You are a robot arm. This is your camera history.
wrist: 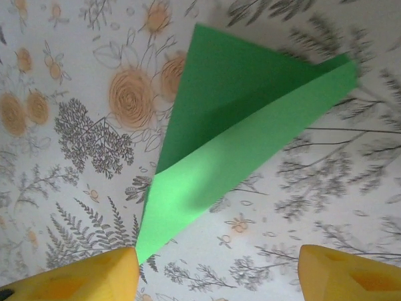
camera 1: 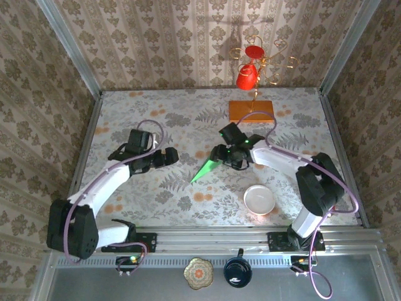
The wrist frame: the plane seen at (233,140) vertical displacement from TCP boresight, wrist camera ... up: 2.9 centimeters
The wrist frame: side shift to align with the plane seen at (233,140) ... right: 0.8 centimeters
